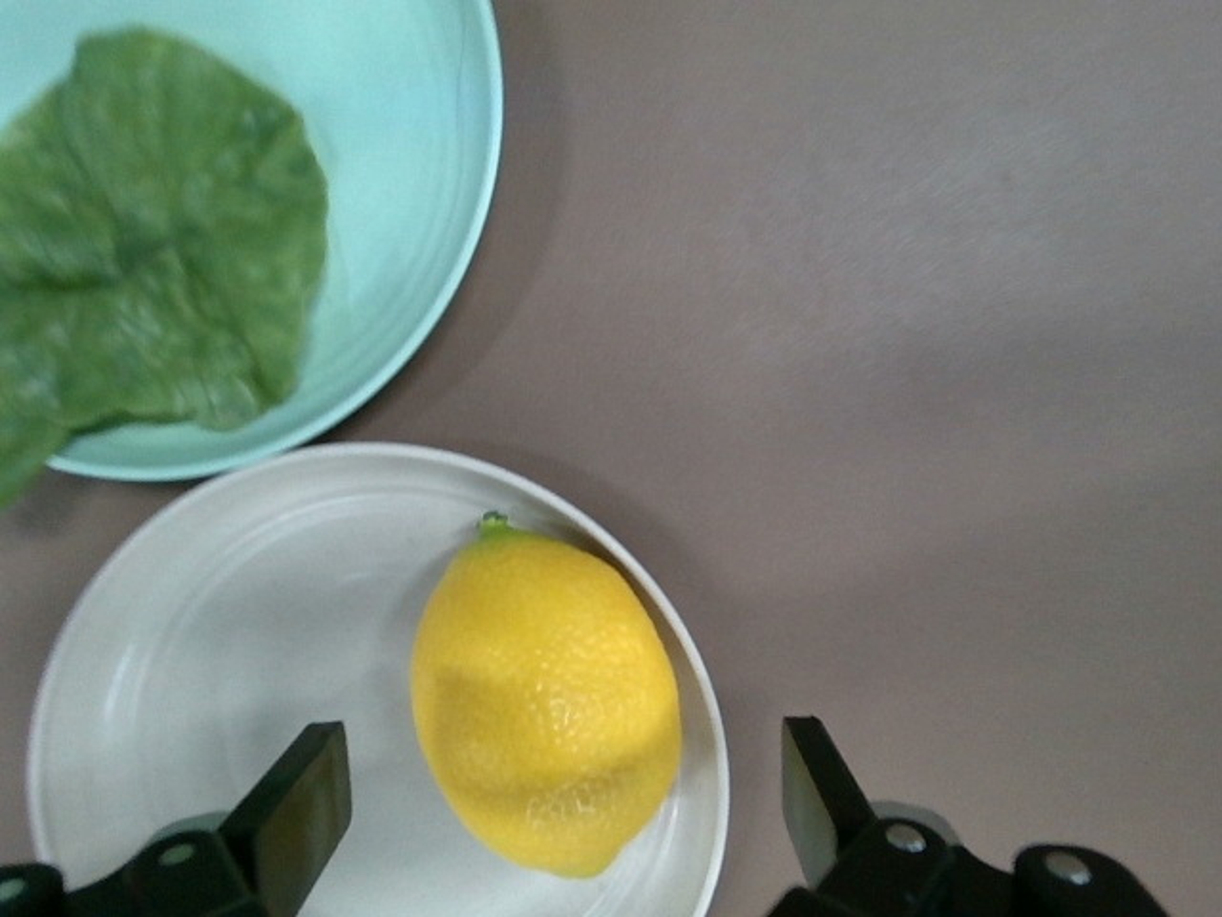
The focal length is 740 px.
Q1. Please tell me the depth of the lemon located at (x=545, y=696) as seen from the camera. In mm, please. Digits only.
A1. 165

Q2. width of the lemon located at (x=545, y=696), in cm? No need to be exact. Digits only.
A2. 7

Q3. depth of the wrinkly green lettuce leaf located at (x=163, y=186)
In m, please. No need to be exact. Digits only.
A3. 0.21

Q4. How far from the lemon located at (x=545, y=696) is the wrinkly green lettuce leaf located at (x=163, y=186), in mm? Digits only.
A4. 176

